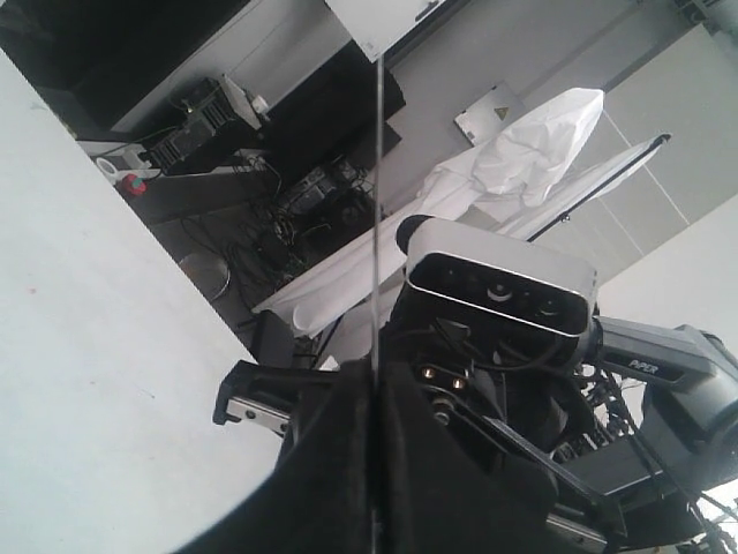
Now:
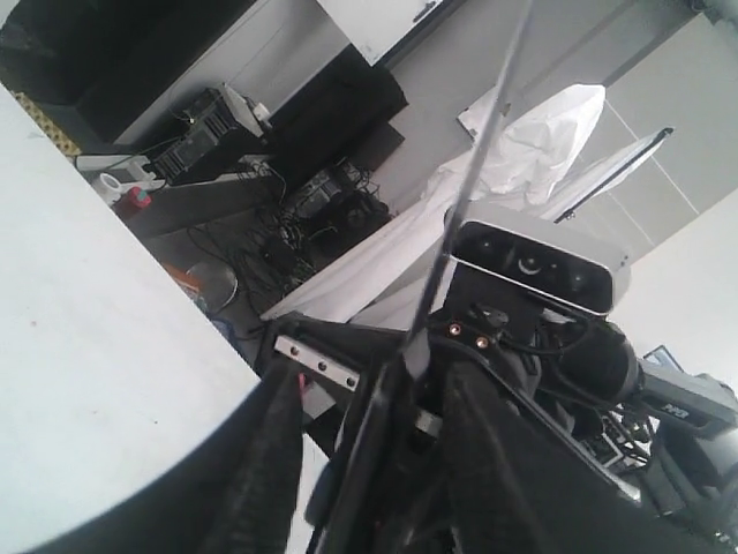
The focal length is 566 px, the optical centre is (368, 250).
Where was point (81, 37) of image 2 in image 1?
[81, 21]
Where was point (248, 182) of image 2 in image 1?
[243, 176]
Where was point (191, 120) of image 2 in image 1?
[189, 110]
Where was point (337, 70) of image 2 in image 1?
[337, 67]
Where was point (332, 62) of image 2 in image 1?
[333, 58]
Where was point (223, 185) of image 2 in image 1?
[218, 177]
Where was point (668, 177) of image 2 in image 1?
[661, 185]
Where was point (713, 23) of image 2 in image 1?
[711, 34]
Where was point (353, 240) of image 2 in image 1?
[347, 238]
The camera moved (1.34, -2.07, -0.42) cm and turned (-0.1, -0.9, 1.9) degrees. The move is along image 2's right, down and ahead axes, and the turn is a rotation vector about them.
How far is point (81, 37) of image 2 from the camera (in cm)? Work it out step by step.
Same point in image 1: (81, 21)
Lens distortion: small
Without the rotation = (81, 21) rotated by (0.1, 0.9, -1.9) degrees = (85, 31)
Shift in y = 31 - 37 = -6 px, too small to triangulate
Estimated depth ~ 211.0 cm
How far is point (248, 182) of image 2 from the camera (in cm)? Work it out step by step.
Same point in image 1: (243, 176)
Lens distortion: small
Without the rotation = (243, 176) rotated by (0.1, 0.9, -1.9) degrees = (250, 179)
Shift in y = 179 - 182 = -3 px, too small to triangulate
Estimated depth ~ 331.4 cm
